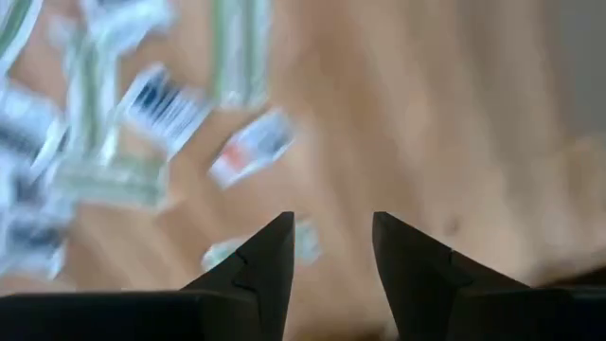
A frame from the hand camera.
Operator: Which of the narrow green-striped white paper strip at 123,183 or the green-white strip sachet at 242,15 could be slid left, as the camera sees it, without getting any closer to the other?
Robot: The narrow green-striped white paper strip.
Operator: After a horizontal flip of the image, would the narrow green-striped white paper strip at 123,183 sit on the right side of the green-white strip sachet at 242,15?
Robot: Yes.
